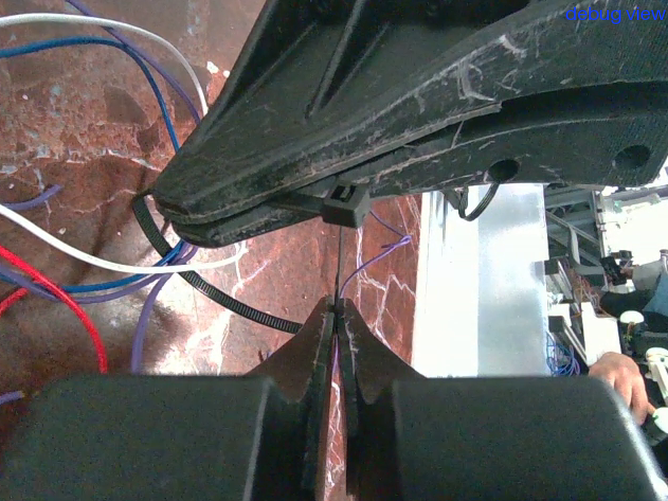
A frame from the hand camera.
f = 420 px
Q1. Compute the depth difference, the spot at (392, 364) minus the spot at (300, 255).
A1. Roughly -134 millimeters

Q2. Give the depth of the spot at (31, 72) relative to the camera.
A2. Roughly 129 millimeters

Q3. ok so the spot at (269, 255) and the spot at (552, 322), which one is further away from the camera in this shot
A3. The spot at (552, 322)

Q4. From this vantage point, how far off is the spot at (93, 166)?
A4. Roughly 140 millimeters

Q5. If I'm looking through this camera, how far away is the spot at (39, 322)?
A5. Roughly 120 millimeters

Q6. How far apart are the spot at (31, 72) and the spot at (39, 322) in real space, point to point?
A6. Roughly 77 millimeters

